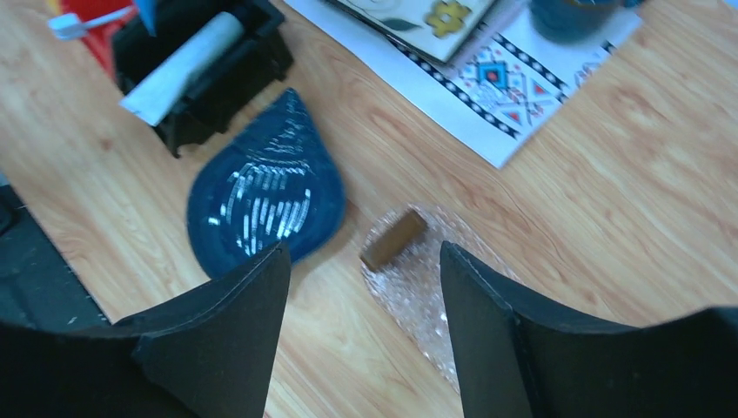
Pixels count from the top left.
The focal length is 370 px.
If I'm looking through this camera, how far away is the spot at pixel x=322, y=372? Use mm. Answer in a sentence. I'd say 362 millimetres.
If I'm looking through this camera, how far away is the spot at pixel x=365, y=116? Use mm. Answer in a sentence. I'd say 411 millimetres.
If I'm looking through this camera, how far away is the spot at pixel x=318, y=134? Use mm. Answer in a sentence. I'd say 381 millimetres.
If I'm looking through this camera, how far away is the spot at pixel x=56, y=221? Use mm. Answer in a sentence. I'd say 426 millimetres.
If I'm looking through this camera, how far away is the spot at pixel x=415, y=327? Use mm. Answer in a sentence. I'd say 358 millimetres.
If I'm looking through this camera, how far away is the spot at pixel x=355, y=376? Use mm. Answer in a sentence. I'd say 359 millimetres.
how far between the spot at pixel x=56, y=221 and the spot at pixel x=365, y=116
Use mm. Tell me briefly. 376 millimetres
how far away is the spot at pixel x=262, y=273 from the camera in this shot
Use mm. Tell me briefly. 110 millimetres, roughly.
